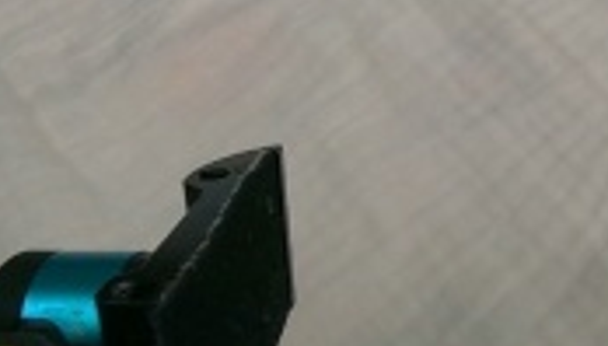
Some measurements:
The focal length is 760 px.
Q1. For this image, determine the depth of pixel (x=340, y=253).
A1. Around 18.1 cm.

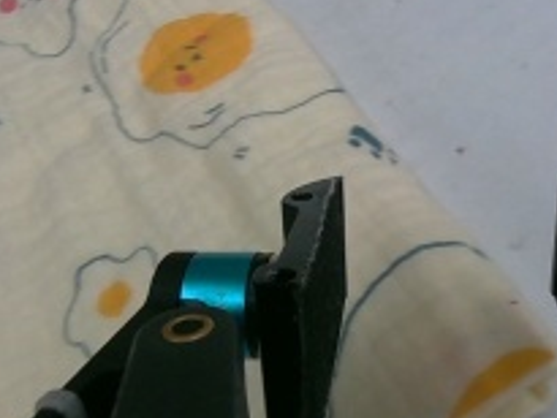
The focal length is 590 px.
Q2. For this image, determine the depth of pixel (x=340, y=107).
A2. Around 16.7 cm.

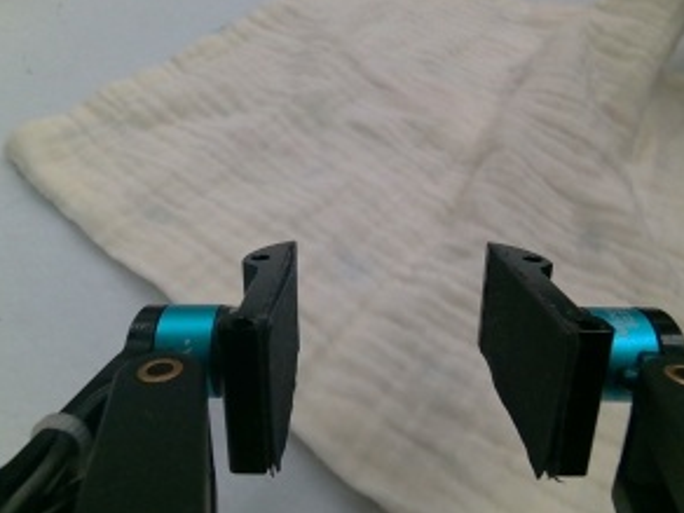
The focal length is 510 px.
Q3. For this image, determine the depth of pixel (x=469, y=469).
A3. Around 14.3 cm.

